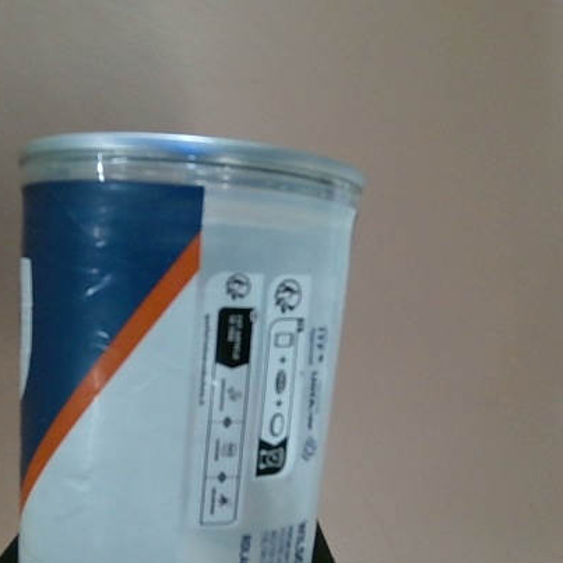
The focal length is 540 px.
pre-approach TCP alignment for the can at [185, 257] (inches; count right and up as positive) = 0.2, 3.2
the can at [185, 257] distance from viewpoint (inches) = 3.6
